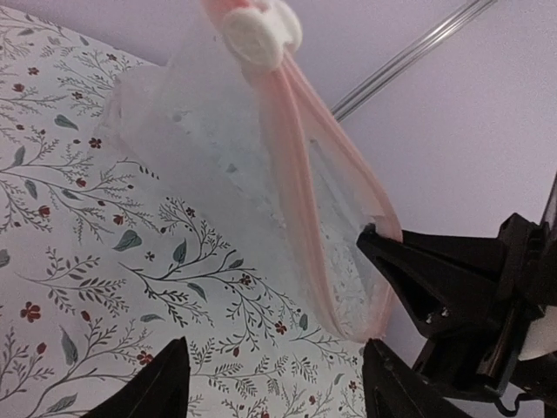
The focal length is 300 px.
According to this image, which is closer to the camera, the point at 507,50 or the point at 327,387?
the point at 327,387

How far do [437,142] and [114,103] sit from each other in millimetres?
603

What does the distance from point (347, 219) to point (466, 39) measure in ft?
2.217

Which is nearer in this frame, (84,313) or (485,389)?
(485,389)

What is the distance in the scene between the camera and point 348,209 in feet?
0.527

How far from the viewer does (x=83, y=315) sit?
7.78 inches

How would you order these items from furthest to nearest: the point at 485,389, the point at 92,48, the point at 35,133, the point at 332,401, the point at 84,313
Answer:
the point at 92,48 → the point at 332,401 → the point at 35,133 → the point at 84,313 → the point at 485,389

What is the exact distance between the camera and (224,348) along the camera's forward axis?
0.913 ft

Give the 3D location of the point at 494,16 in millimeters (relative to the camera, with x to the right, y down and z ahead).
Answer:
(524, -452, 474)

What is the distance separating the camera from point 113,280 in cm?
23.4

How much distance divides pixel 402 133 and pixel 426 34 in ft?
0.860

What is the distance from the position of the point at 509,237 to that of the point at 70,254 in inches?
12.52

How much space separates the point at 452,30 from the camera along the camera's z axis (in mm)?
543

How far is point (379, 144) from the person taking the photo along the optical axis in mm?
655

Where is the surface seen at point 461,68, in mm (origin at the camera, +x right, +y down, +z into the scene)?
(422, -310, 534)

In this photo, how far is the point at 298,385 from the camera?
31.3 centimetres

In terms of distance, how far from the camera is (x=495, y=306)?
106mm
